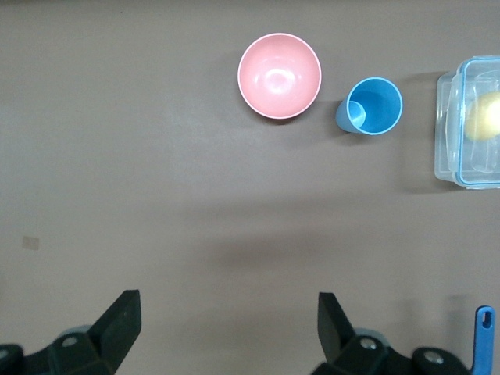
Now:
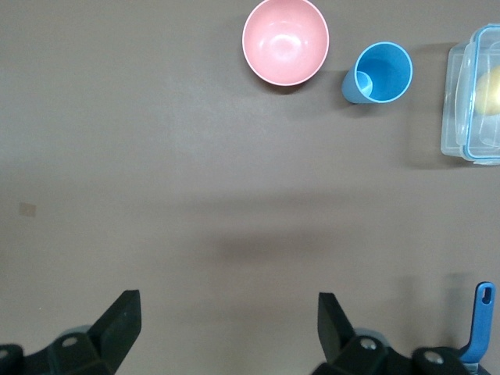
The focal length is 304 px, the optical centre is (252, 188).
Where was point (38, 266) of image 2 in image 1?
[41, 298]
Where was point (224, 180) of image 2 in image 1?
[223, 209]
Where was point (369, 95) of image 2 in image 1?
[361, 126]
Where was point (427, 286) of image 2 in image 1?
[428, 309]
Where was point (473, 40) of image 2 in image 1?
[459, 71]
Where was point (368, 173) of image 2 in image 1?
[364, 199]
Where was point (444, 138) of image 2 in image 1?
[437, 163]
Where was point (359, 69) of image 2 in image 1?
[352, 100]
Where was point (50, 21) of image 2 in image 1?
[53, 62]
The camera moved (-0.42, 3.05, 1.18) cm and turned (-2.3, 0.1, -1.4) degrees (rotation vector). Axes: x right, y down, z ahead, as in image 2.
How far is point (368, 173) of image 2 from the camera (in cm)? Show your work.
Match in image 1: (364, 199)
Lens distortion: small
With the camera's turn undone = (364, 199) rotated by (2.3, -0.1, 1.4) degrees = (363, 190)
Parallax in y = 190 − 173 = 17 px
Pixels from centre = 190 − 188 = 2 px
Depth = (focal length × move down − pixels from centre × move ahead) ÷ parallax = (304 × 3.05 − 2 × 1.18) ÷ 17 = (927.2 − 2.36) ÷ 17 = 924.84 ÷ 17 = 54.4 cm
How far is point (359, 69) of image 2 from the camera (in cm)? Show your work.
Match in image 1: (352, 100)
Lens distortion: small
With the camera's turn undone = (352, 100) rotated by (2.3, -0.1, 1.4) degrees = (355, 89)
Parallax in y = 89 − 69 = 20 px
Pixels from centre = 89 − 188 = -99 px
Depth = (focal length × move down − pixels from centre × move ahead) ÷ parallax = (304 × 3.05 − (-99) × 1.18) ÷ 20 = (927.2 − (-116.82)) ÷ 20 = 1044.02 ÷ 20 = 52.2 cm
